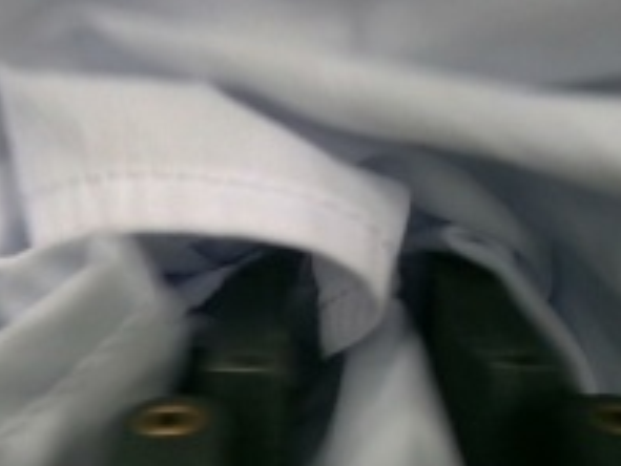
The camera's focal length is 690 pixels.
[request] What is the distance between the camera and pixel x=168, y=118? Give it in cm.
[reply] I'd estimate 9.3cm.
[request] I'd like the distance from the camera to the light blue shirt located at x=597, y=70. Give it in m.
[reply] 0.092m.
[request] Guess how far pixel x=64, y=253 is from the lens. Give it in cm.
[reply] Looks like 9.1cm.
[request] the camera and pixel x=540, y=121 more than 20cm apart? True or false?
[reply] false
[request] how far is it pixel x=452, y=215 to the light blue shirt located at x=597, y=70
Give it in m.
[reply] I get 0.029m.
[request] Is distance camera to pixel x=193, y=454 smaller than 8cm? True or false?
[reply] true
